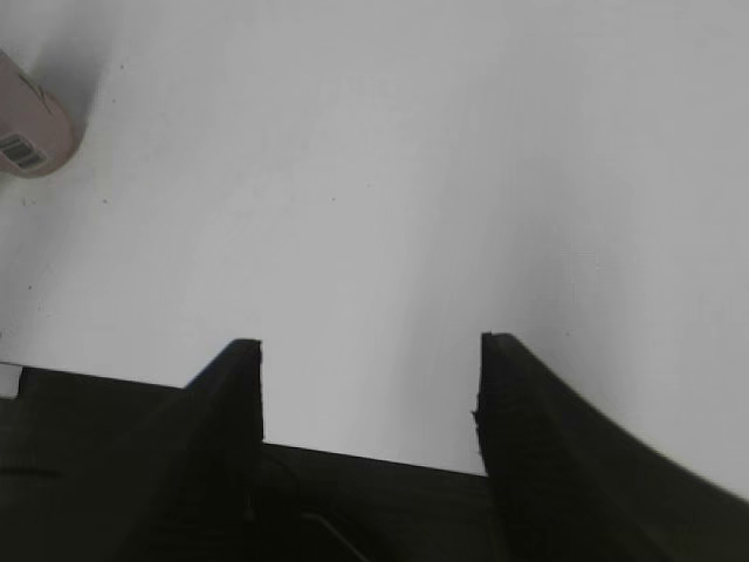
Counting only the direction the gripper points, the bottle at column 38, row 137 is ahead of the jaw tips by 29.5 cm.
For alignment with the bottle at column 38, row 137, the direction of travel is left.
